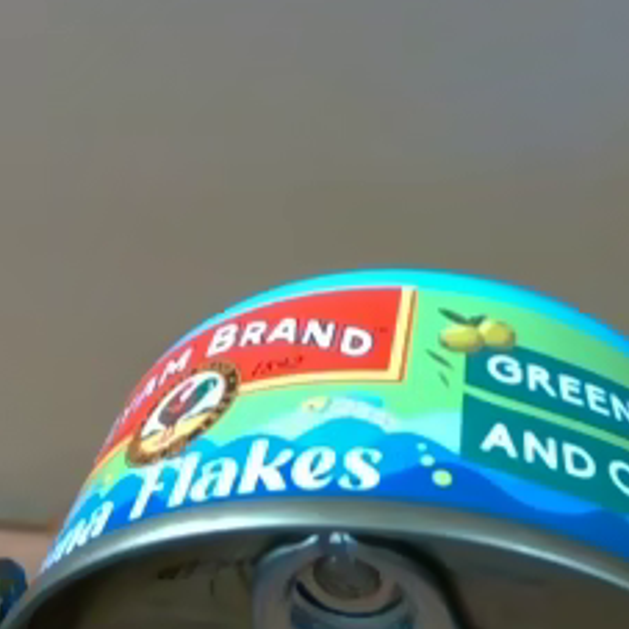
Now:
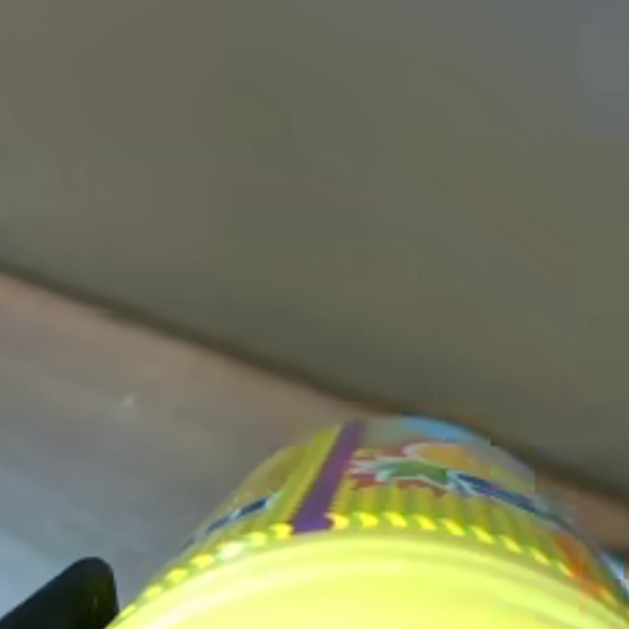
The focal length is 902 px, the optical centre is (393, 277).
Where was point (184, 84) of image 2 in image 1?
[94, 265]
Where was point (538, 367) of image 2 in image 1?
hidden
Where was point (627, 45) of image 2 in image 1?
[464, 84]
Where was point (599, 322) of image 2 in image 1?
hidden
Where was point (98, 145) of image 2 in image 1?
[31, 358]
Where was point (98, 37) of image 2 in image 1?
[7, 244]
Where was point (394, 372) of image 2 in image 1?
hidden
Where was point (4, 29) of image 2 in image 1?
out of view
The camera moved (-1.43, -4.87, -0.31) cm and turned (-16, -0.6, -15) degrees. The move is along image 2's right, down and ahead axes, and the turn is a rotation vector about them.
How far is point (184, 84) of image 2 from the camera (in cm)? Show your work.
Match in image 1: (94, 265)
Lens distortion: small
Without the rotation = (94, 265) rotated by (16, 0.6, 15) degrees = (136, -73)
Shift in y = -73 - 84 = -157 px
Pixels from centre = -73 - 277 = -350 px
Depth = (focal length * move down - pixels from centre * move ahead) / shift = (902 * (-4.87) - (-350) * (-0.31)) / (-157) = (-4392.74 - 108.5) / (-157) = -4501.24 / (-157) = 28.7 cm
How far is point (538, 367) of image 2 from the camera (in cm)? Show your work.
Match in image 1: hidden, so can't triangulate
Depth ~ 31.2 cm
